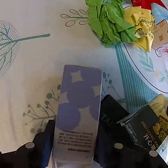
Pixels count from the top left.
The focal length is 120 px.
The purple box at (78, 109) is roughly 3.3 centimetres across.
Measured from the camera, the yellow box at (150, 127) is 9.3 centimetres away.
